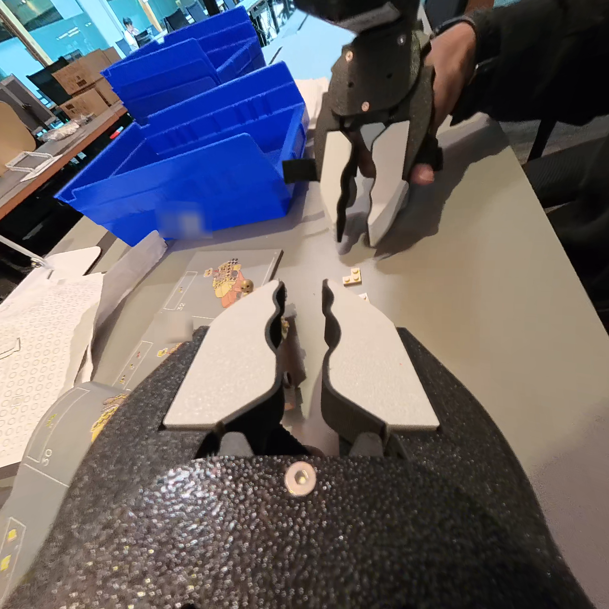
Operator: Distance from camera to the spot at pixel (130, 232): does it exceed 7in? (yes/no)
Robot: yes
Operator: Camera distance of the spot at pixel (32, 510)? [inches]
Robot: ~6.9in
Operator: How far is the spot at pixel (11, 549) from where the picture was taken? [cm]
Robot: ~17.6cm
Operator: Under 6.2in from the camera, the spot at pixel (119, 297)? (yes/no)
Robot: no
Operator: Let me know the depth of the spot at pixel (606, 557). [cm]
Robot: ~10.9cm
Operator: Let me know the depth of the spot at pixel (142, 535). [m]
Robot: ~0.042m
